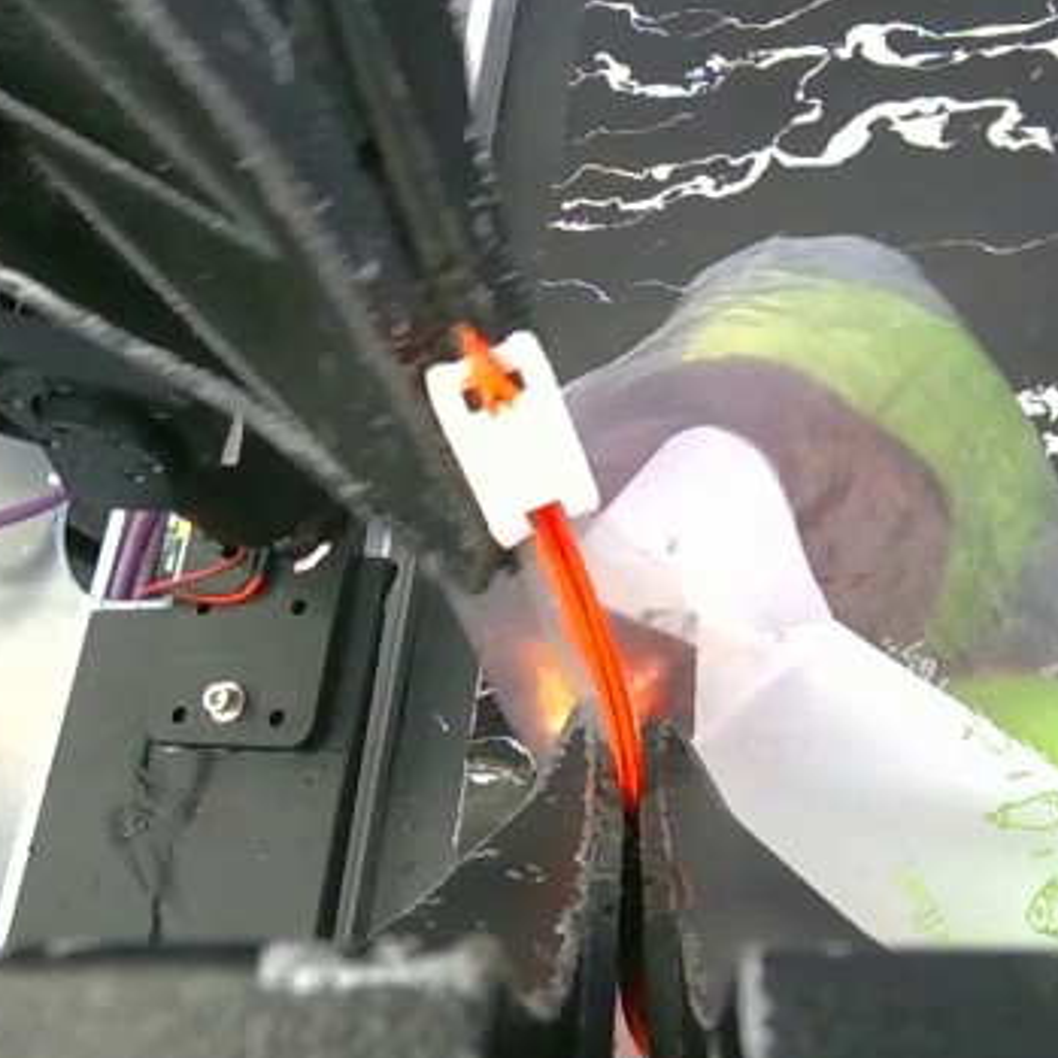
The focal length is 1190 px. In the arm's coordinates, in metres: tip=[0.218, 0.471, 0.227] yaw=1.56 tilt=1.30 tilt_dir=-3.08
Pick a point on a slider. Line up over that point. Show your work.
Slider: pixel (522, 416)
Spot straight below the gripper: (831, 943)
Gap right in the picture ≈ 0.003 m
Gap up in the picture ≈ 0.016 m
Picture right, in the arm's axes = (cos(yaw), sin(yaw)) = (cos(1.56), sin(1.56)) = (0.011, 1.000)
Picture up, in the arm's axes = (-sin(yaw), cos(yaw)) = (-1.000, 0.011)
Move = gap right × picture right + gap up × picture up = 0.003 × (0.011, 1.000) + 0.016 × (-1.000, 0.011) = (-0.016, 0.003) m
Goal = tip + move = (0.218, 0.471) + (-0.016, 0.003) = (0.202, 0.474) m
Distance to move = √((-0.016)² + 0.003²) = 0.016 m
Lined up before moving (within 0.02 m)? 0.016 < 0.02, so yes
